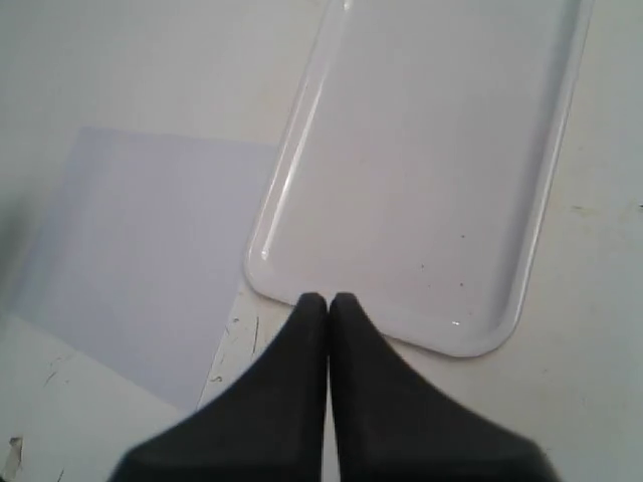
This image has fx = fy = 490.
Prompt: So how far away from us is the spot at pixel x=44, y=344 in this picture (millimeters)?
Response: 457 mm

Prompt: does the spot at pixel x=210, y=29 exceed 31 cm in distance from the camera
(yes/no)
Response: yes

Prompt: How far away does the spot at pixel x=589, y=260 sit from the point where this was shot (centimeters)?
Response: 26.1 cm

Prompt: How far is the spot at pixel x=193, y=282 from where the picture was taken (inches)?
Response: 15.4 in

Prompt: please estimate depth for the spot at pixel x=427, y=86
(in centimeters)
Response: 34.1 cm

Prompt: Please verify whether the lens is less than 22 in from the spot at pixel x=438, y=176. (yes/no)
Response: yes

